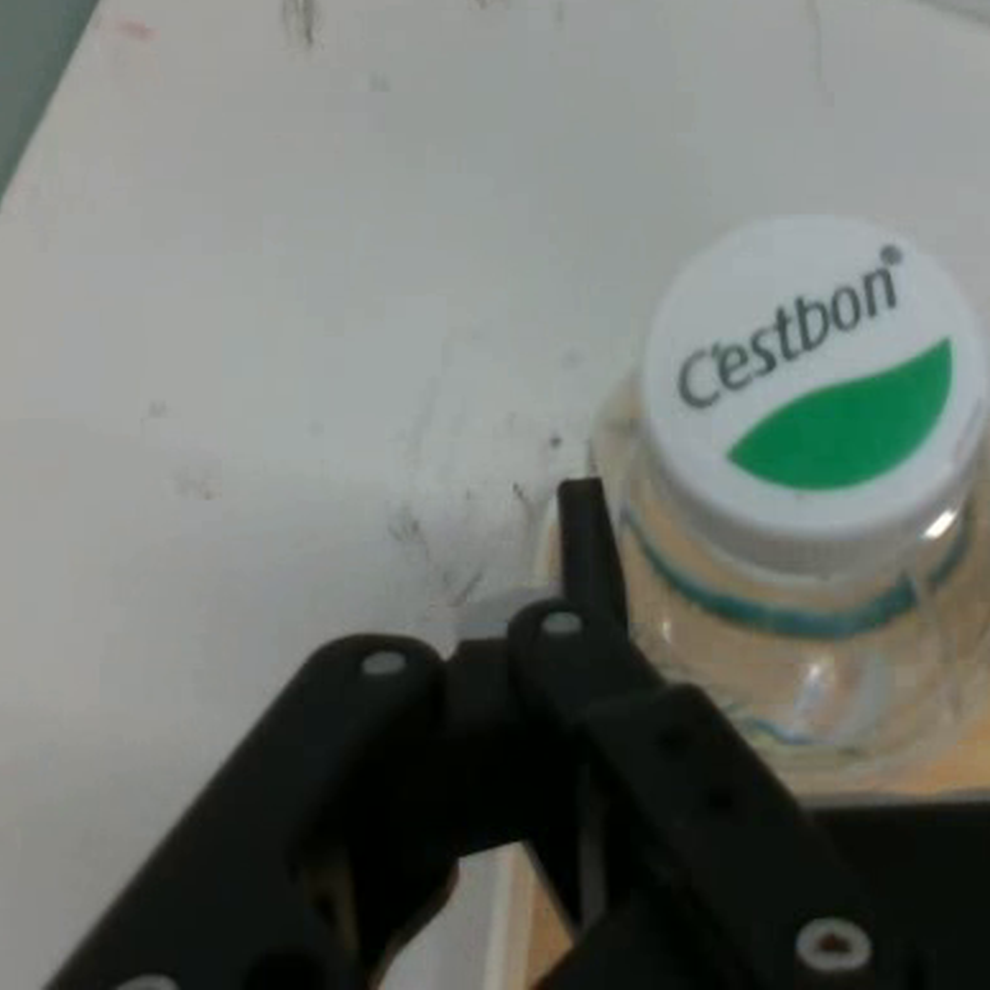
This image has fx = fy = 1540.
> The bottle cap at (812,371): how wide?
34 millimetres
